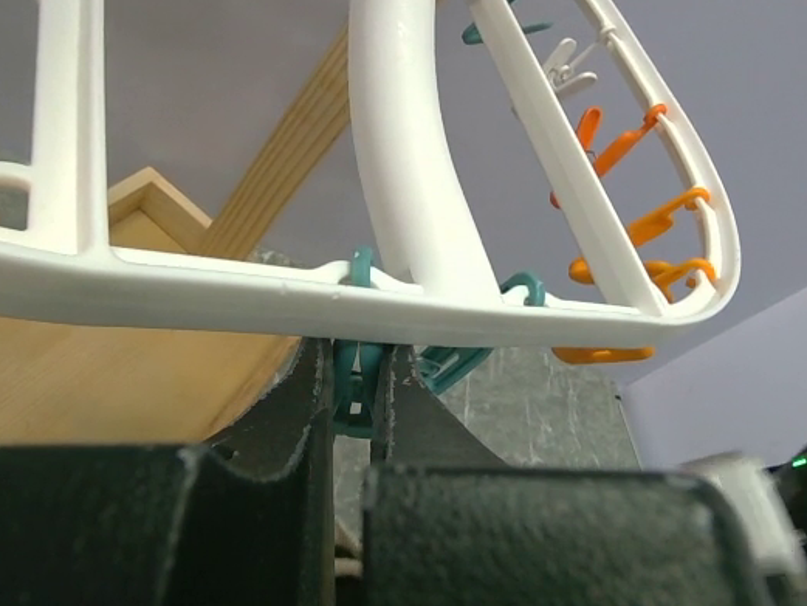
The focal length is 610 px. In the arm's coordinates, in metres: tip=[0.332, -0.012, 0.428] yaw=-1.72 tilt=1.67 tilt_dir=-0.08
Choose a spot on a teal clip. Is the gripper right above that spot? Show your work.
Teal clip: pixel (445, 366)
Where the gripper would land: (368, 342)
Error right in the image ≈ 0.020 m
Error up in the image ≈ 0.000 m
Image right, in the arm's axes = (cos(yaw), sin(yaw)) = (cos(-1.72), sin(-1.72)) = (-0.149, -0.989)
Image up, in the arm's axes = (-sin(yaw), cos(yaw)) = (0.989, -0.149)
Move = error right · image right + error up · image up = 0.020 · (-0.149, -0.989) + 0.000 · (0.989, -0.149) = (-0.003, -0.020) m
Target = tip + move = (0.332, -0.012) + (-0.003, -0.020) = (0.329, -0.032) m
Length of the move = √((-0.003)² + (-0.020)²) = 0.02022 m
Lined up (within 0.02 m)? 0.02022 ≥ 0.02, so no
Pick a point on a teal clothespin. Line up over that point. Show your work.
Teal clothespin: pixel (355, 358)
Where the gripper would land: (368, 342)
Error right in the image ≈ -0.012 m
Error up in the image ≈ -0.019 m
Image right, in the arm's axes = (cos(yaw), sin(yaw)) = (cos(-1.72), sin(-1.72)) = (-0.149, -0.989)
Image up, in the arm's axes = (-sin(yaw), cos(yaw)) = (0.989, -0.149)
Move = error right · image right + error up · image up = -0.012 · (-0.149, -0.989) + (-0.019) · (0.989, -0.149) = (-0.017, 0.015) m
Target = tip + move = (0.332, -0.012) + (-0.017, 0.015) = (0.315, 0.003) m
Length of the move = √((-0.017)² + 0.015²) = 0.023 m
Lined up already (within 0.02 m)? 0.023 ≥ 0.02, so no
